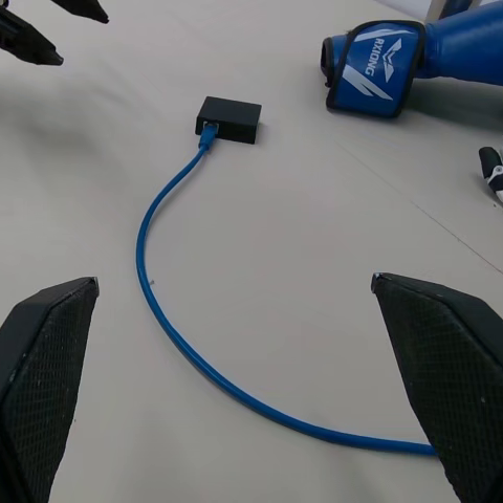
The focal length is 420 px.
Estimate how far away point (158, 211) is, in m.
0.296
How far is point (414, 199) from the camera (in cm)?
32.5
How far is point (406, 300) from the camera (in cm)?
8.8
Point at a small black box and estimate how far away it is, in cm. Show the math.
Position in the image: (236, 117)
Endpoints: (199, 115), (256, 124)
Size in the image = sqrt((256 - 199)**2 + (124 - 115)**2) = 58 px
True size ~ 4.9 cm
Depth = focal length * true size / size in the image = 420 * 4.9 / 58 = 35.5 cm
